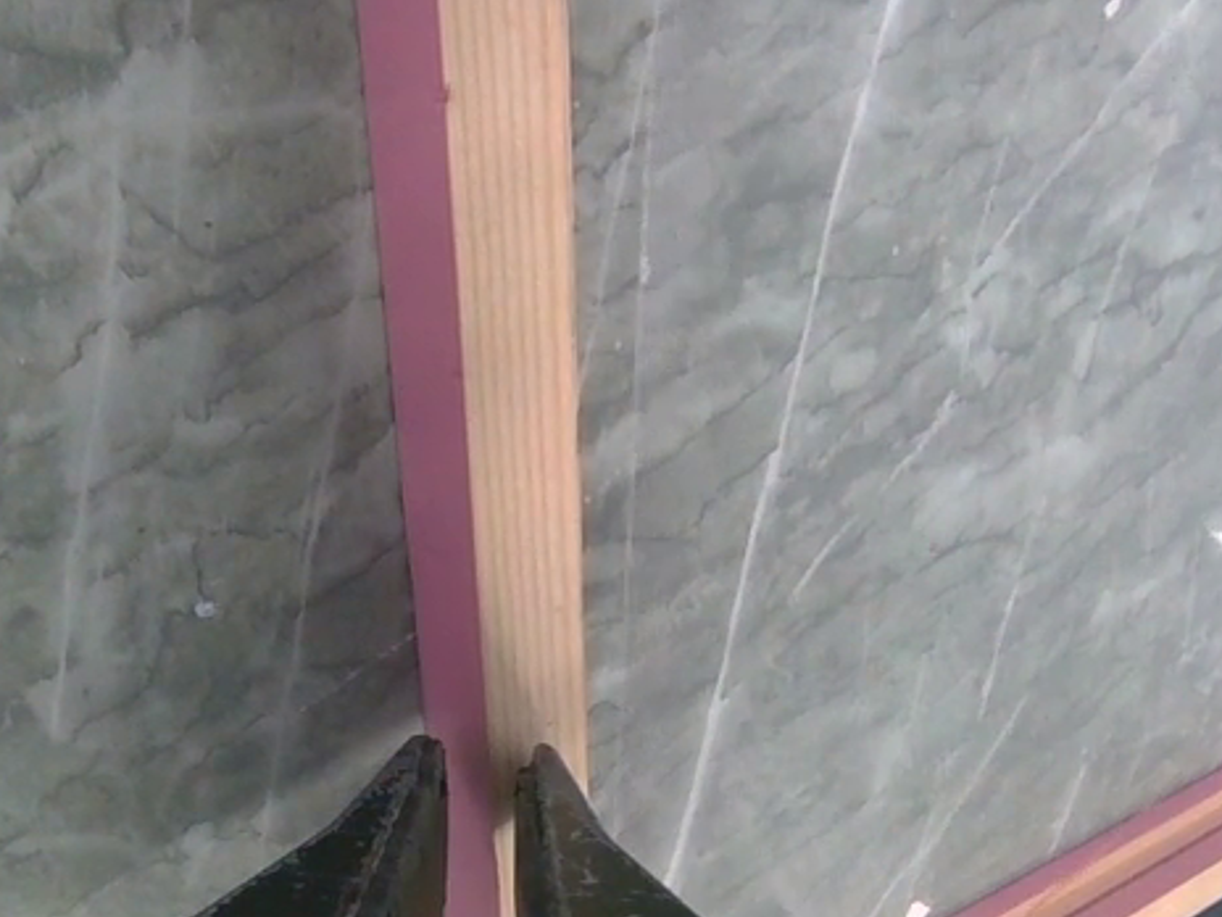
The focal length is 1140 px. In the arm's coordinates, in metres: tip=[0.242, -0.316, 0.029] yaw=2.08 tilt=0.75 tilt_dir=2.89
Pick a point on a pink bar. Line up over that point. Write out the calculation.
Pink bar: pixel (401, 43)
Where the gripper would land: (418, 713)
Gap right in the picture ≈ -0.004 m
Gap up in the picture ≈ 0.085 m
Picture right, in the arm's axes = (cos(yaw), sin(yaw)) = (cos(2.08), sin(2.08)) = (-0.487, 0.873)
Picture up, in the arm's axes = (-sin(yaw), cos(yaw)) = (-0.873, -0.487)
Move = gap right * picture right + gap up * picture up = -0.004 * (-0.487, 0.873) + 0.085 * (-0.873, -0.487) = (-0.072, -0.045) m
New position = tip + move = (0.242, -0.316) + (-0.072, -0.045) = (0.170, -0.361) m
Length of the move = sqrt((-0.072)^2 + (-0.045)^2) = 0.085 m
Lined up before the move (within 0.02 m)? 0.085 >= 0.02, so no
